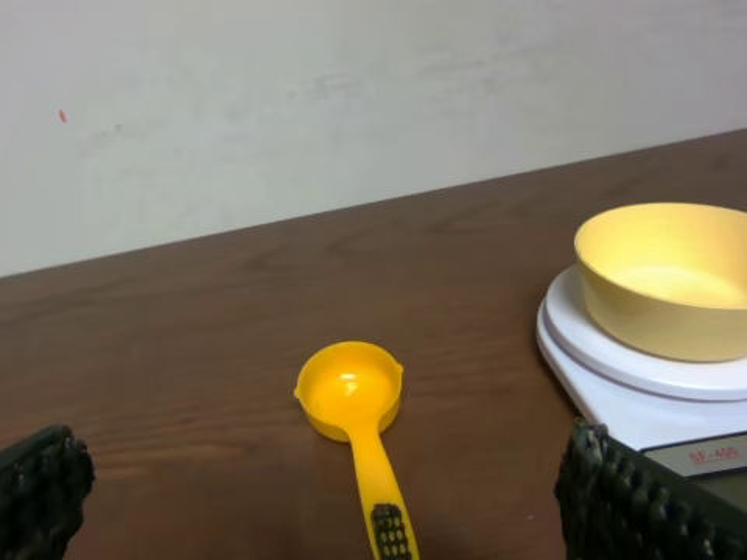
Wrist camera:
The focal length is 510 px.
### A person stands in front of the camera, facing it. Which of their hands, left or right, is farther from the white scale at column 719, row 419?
right

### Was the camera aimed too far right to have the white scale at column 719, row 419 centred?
no

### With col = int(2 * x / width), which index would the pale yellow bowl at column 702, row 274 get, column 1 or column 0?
column 1

